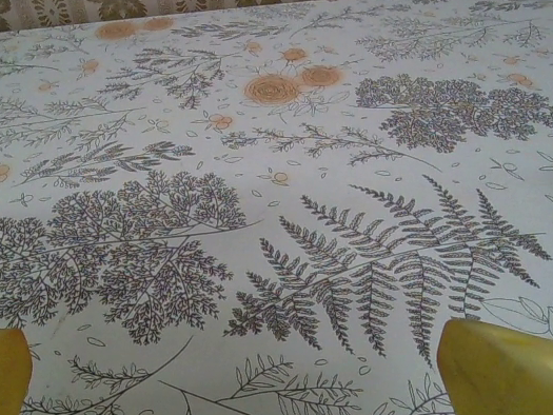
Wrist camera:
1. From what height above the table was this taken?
~0.169 m.
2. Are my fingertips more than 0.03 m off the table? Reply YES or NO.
YES.
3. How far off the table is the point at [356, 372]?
~0.000 m.
